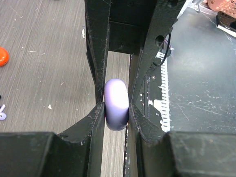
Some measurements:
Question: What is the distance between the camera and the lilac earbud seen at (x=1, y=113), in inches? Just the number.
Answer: 12.8

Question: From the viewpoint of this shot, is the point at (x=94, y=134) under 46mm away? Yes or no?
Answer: No

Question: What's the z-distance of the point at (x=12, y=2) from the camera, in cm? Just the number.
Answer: 43.2

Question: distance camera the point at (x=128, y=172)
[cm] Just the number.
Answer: 37.4

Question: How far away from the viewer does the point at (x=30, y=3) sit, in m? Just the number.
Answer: 0.448

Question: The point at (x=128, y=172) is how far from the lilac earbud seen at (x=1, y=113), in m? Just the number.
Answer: 0.306

